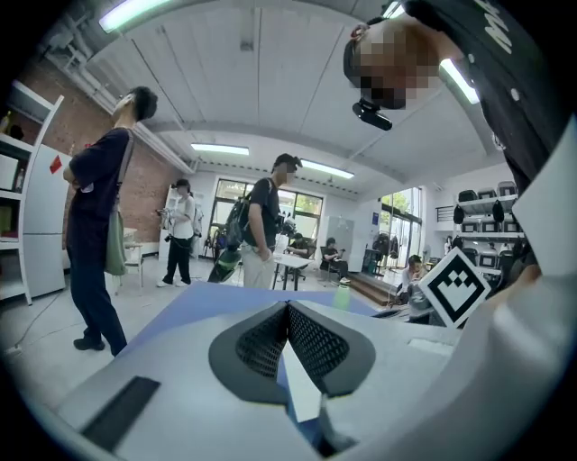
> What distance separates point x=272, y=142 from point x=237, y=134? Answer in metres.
Roughly 0.76 metres.
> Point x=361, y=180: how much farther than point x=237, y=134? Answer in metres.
The gap is 1.36 metres.
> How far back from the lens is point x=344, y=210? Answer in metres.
4.54 metres, roughly.
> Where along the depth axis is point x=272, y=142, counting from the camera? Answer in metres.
2.56 metres.
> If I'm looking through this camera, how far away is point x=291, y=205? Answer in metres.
I'd estimate 4.52 metres.
